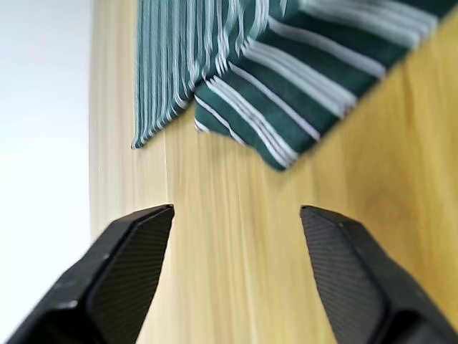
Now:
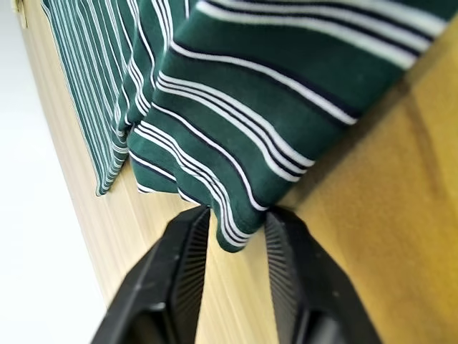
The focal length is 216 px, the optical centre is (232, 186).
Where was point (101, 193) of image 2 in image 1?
[136, 146]
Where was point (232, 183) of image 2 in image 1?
[277, 120]
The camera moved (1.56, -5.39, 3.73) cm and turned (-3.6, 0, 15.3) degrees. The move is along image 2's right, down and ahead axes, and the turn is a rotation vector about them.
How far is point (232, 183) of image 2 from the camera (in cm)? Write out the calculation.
Same point in image 1: (277, 120)
Lens distortion: small
Corrected for the turn = (277, 120) rotated by (3.6, 0, -15.3) degrees = (257, 95)
Disparity in y = 95 − 183 = -88 px
Pixels from centre = 95 − 186 = -91 px
Depth = (focal length × move down − pixels from centre × move ahead) / disparity = (216 × (-5.39) − (-91) × 3.73) / (-88) = (-1164.24 − (-339.43)) / (-88) = -824.81 / (-88) = 9.4 cm
